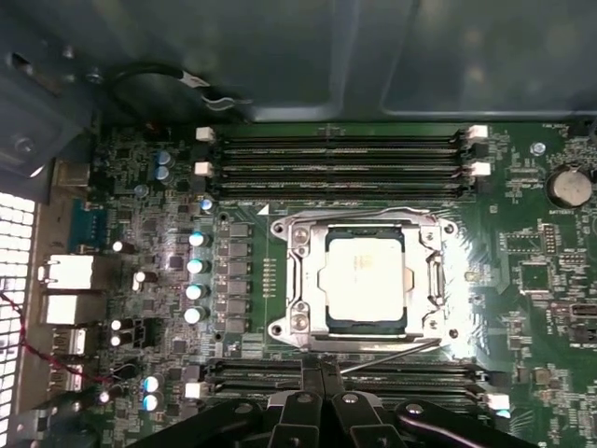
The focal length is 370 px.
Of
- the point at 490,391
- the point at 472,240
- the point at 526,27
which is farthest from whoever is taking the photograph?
the point at 472,240

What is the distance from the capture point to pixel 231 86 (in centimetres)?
18.7

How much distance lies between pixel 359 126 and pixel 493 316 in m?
0.128

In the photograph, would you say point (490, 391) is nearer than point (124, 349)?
Yes

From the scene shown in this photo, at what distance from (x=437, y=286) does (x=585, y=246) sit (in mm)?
86

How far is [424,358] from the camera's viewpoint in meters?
0.193

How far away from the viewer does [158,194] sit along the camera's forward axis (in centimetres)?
21.5

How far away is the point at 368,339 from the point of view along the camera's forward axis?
195 millimetres

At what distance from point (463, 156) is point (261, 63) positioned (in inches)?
4.58

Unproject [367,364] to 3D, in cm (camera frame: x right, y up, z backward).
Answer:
(3.6, -7.1, -19.3)

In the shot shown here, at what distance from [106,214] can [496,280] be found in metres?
0.224

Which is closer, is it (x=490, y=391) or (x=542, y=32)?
(x=542, y=32)

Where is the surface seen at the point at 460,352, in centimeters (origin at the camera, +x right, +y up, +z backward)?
(8.5, -6.6, -19.4)

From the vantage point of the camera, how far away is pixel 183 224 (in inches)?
8.34

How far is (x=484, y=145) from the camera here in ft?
0.628

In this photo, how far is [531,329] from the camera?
194 mm

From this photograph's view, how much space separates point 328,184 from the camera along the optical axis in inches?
8.30
